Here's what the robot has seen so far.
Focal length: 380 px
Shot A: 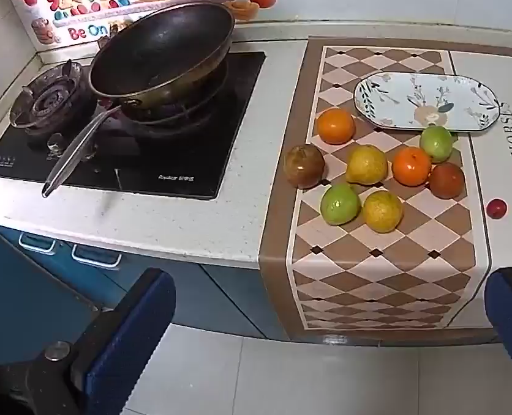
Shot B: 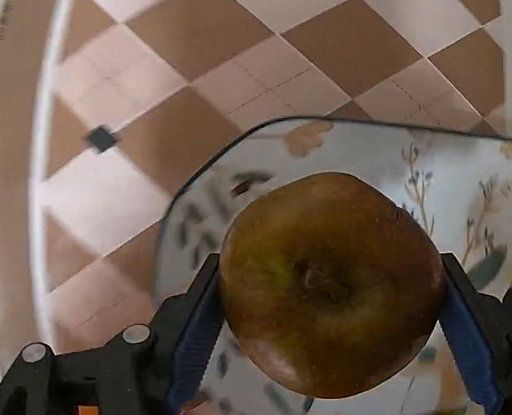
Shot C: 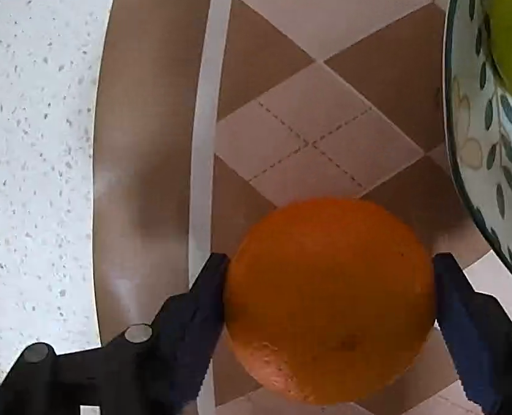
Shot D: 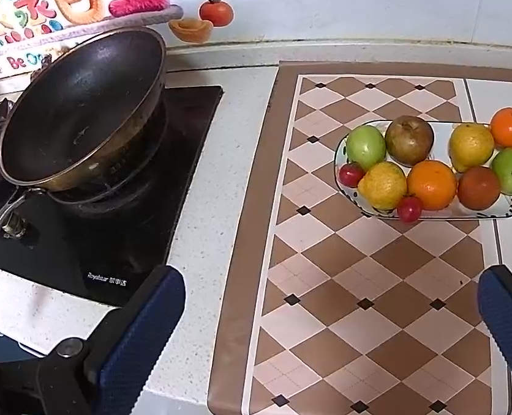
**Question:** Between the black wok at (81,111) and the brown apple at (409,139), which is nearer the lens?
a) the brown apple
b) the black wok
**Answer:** a)

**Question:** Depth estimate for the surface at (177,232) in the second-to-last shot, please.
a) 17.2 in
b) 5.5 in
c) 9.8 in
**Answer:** b)

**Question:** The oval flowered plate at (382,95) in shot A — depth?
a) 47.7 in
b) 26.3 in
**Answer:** b)

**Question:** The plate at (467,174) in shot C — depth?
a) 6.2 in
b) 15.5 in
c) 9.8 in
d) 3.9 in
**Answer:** d)

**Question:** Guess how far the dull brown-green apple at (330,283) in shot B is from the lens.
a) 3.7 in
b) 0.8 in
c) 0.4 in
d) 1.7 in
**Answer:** a)

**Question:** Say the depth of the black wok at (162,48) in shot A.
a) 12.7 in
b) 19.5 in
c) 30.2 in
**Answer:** c)

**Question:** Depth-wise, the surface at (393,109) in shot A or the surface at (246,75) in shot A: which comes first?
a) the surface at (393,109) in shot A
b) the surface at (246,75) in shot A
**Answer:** a)

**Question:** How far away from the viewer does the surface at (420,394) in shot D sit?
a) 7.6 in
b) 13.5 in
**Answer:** b)

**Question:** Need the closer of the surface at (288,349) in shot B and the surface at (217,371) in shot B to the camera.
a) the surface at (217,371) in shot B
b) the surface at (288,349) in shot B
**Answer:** b)

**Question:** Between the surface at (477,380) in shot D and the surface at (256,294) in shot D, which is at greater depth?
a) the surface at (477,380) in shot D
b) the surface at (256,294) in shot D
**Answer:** b)

